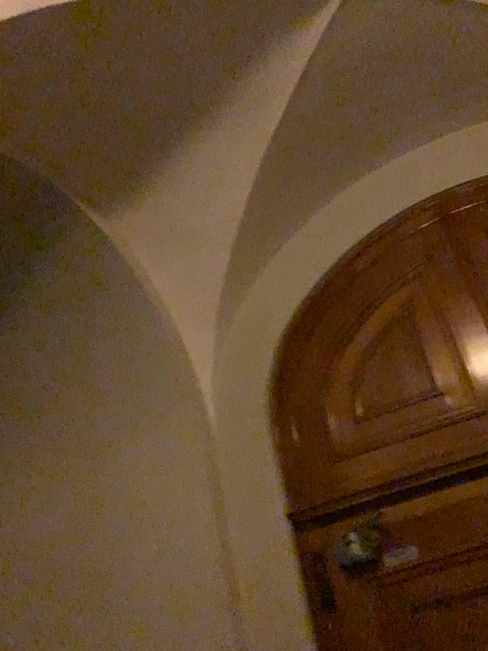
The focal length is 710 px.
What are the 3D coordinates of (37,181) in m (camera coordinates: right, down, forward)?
(-1.03, -0.72, 3.56)

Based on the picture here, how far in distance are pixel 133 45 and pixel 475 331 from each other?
223 cm

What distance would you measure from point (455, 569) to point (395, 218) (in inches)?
78.7

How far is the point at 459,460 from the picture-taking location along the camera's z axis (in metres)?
3.52

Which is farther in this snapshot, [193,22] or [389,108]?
[389,108]

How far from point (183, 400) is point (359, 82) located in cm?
200

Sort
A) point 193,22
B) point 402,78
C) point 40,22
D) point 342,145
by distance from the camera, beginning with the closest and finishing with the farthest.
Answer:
point 40,22 → point 193,22 → point 402,78 → point 342,145

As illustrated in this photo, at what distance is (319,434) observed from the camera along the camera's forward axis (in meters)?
3.90

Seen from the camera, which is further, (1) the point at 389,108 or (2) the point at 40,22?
(1) the point at 389,108

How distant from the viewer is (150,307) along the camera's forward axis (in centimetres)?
411

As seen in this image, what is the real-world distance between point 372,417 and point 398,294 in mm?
729

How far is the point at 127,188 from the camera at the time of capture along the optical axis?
3.89 m

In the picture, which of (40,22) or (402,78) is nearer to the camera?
(40,22)

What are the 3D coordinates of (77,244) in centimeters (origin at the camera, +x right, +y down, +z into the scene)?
(-91, -44, 388)

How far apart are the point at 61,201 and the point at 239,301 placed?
125 cm

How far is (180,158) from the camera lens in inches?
150

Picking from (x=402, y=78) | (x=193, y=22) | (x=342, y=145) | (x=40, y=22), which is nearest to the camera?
(x=40, y=22)

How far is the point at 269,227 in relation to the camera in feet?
14.2

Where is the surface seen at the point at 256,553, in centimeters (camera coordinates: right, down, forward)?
(7, 120, 375)

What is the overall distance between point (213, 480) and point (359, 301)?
51.9 inches

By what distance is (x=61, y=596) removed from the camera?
150 inches

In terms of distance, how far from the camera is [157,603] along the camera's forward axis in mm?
3638

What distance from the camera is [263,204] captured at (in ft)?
13.6
